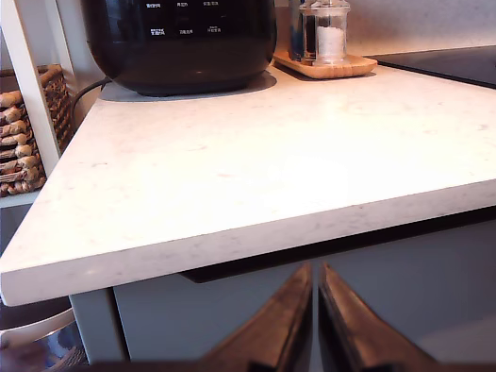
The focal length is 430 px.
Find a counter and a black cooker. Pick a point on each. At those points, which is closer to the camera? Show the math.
Counter: at (311, 165), depth ≈ 29.4 cm
Black cooker: at (174, 19), depth ≈ 49.2 cm
Depths: 29.4 < 49.2
Closer to the camera: counter
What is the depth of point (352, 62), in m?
0.682
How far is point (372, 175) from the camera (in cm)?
27.3
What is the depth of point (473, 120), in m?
0.387
